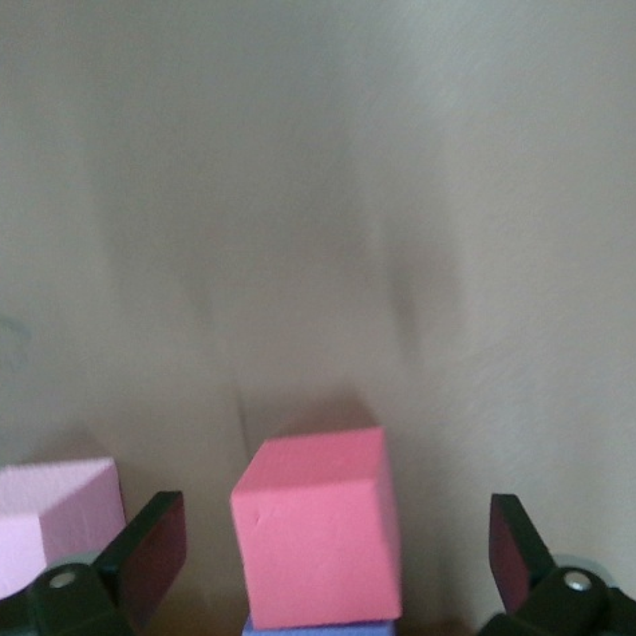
Q1. Would the hand remain short of the red-pink block located at (313, 501) following a 70 millimetres forward move along its axis?
a. Yes
b. No
A1. b. No

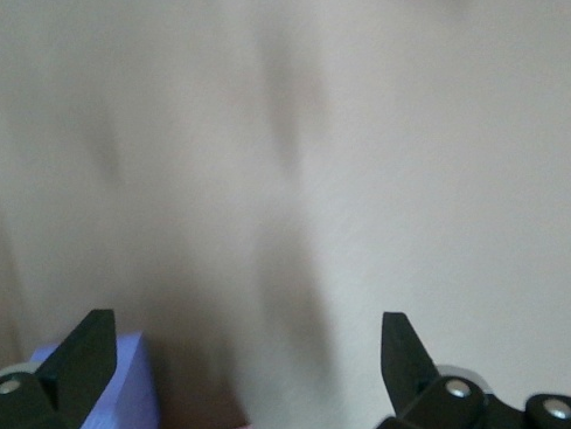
Q2. Would the hand remain short of the purple block located at (124, 415) following a 19 millimetres forward move along its axis?
a. Yes
b. No
A2. a. Yes

